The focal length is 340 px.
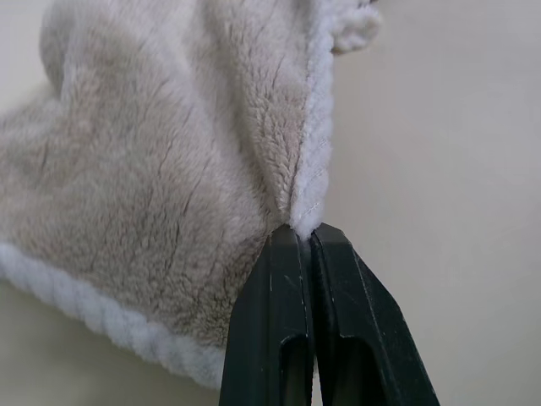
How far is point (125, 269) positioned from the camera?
0.09 m

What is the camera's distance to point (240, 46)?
105 mm

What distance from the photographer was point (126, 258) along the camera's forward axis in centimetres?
8.9

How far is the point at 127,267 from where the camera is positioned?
0.09m

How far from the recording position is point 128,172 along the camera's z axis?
95mm

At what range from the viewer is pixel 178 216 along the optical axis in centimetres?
9.2

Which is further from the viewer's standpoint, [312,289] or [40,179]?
[40,179]

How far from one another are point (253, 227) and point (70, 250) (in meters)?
0.05

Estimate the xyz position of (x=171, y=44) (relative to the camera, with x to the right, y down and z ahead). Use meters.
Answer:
(-0.033, -0.053, 0.110)

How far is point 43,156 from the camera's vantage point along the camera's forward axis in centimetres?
10.0

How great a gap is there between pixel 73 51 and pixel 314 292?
3.96 inches

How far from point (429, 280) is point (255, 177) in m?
0.06

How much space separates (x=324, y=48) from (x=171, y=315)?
93 millimetres

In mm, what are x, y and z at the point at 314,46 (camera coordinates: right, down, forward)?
(14, -52, 108)

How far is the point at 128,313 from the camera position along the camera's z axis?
85mm

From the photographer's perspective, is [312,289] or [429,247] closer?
[312,289]

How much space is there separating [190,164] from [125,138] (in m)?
0.02

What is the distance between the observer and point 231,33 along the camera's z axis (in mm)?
108

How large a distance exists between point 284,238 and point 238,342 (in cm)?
2.7

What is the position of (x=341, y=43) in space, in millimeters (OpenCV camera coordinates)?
(29, -66, 136)
